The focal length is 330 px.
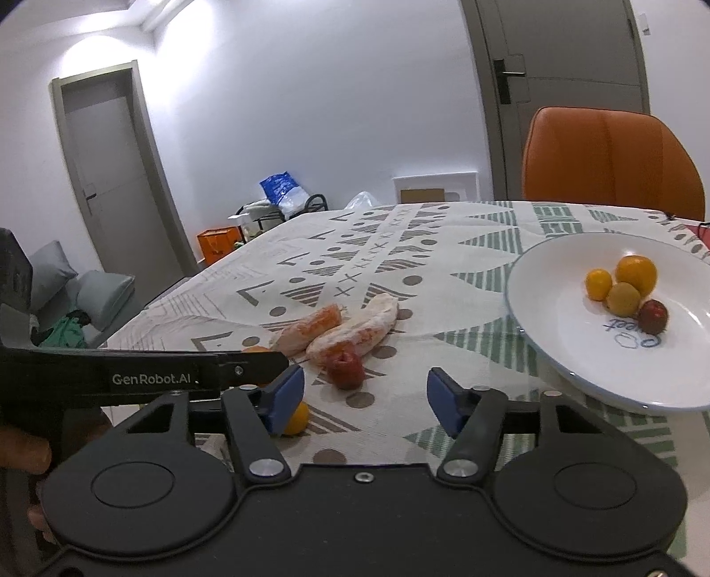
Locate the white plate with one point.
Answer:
(550, 337)

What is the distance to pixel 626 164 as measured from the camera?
20.96 inches

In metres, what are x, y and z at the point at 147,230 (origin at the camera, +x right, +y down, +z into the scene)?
(-1.795, -0.521, 2.279)

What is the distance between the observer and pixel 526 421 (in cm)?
7.9

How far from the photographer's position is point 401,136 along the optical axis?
1614 millimetres

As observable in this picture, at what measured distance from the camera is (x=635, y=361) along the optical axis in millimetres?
158

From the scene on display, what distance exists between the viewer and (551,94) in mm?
1172

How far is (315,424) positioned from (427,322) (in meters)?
0.117

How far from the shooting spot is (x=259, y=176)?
2106mm

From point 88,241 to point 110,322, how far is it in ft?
3.520

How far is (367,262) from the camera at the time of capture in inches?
14.10

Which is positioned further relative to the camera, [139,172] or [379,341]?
[139,172]

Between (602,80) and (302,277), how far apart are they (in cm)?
167.0

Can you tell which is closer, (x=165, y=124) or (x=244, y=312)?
(x=244, y=312)

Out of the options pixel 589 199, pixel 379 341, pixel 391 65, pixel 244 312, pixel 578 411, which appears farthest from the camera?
pixel 391 65

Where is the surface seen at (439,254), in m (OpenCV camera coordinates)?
(0.081, -0.042, 0.352)

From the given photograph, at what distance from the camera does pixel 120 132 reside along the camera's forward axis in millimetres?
1891

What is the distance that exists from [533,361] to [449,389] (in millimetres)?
123

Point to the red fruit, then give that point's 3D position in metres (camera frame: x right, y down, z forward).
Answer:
(346, 368), at (-0.011, 0.048, 0.209)
